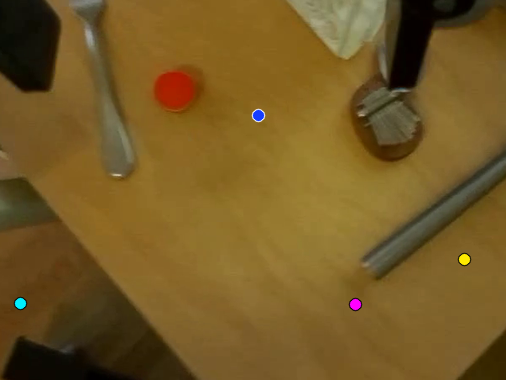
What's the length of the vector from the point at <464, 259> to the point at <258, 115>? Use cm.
around 20.9 cm
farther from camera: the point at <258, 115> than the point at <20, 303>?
no
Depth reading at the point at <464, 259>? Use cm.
around 50.1 cm
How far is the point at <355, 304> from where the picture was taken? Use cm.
around 49.9 cm
